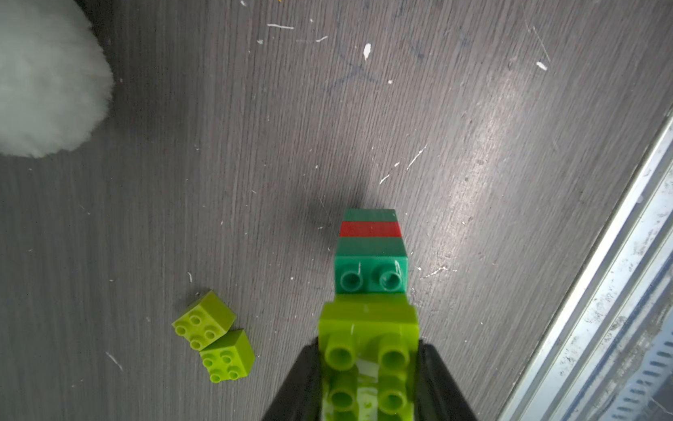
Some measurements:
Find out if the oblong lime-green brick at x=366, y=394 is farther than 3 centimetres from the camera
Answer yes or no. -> yes
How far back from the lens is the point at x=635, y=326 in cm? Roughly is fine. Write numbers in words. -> twenty-one centimetres
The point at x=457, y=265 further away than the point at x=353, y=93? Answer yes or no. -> yes
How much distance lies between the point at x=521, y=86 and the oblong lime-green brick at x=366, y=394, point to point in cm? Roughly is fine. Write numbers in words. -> twenty centimetres
